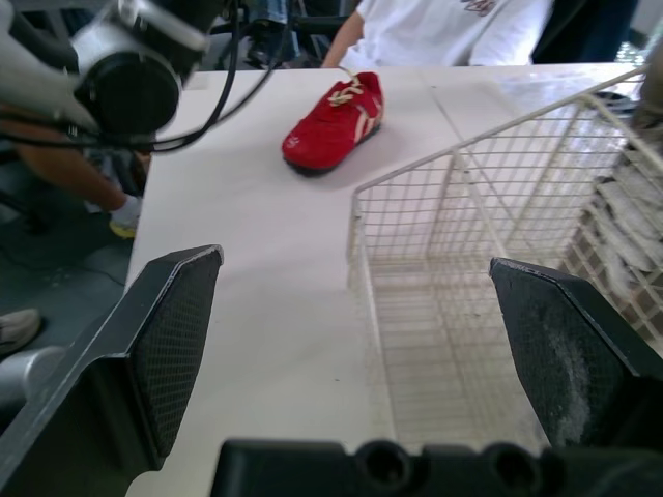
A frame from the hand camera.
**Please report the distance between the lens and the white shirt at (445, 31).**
Its depth is about 0.858 meters.

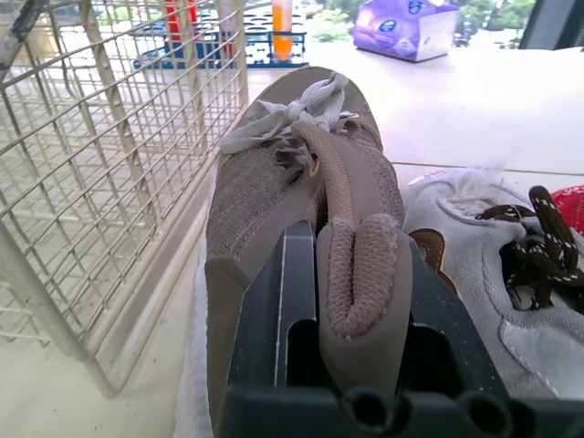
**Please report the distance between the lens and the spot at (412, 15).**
Its depth is about 0.546 meters.

